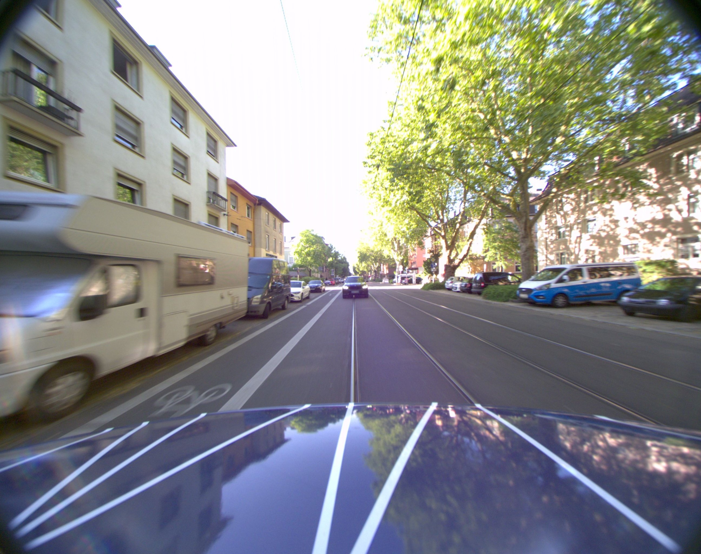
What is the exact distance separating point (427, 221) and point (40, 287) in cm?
3115

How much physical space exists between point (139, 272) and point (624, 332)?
40.5 ft

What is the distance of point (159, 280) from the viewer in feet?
14.0

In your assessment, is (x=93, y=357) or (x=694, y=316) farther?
(x=694, y=316)

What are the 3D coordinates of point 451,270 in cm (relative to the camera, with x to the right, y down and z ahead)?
(1130, -109, 2789)

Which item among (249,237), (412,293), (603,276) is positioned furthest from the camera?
(249,237)

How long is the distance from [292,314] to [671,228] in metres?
26.5

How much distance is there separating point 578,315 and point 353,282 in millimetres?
13714

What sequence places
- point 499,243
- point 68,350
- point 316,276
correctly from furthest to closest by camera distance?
point 316,276 → point 499,243 → point 68,350

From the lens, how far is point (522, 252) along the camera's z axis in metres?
15.2

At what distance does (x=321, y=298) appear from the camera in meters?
20.9

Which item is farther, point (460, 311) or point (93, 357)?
point (460, 311)

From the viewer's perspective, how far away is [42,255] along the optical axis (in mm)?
2710

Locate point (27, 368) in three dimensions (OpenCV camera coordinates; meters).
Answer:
(-3.51, 0.95, 2.67)

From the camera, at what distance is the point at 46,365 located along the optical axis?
2799mm

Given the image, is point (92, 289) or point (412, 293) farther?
point (412, 293)

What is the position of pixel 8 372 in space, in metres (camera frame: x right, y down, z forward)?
(-3.55, 0.96, 2.54)

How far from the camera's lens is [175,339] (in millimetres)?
4741

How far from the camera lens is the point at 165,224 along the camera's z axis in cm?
436

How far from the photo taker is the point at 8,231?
8.73ft

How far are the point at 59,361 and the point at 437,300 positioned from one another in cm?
1709

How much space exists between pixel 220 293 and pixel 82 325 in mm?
3254

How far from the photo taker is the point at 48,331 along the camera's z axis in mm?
2830
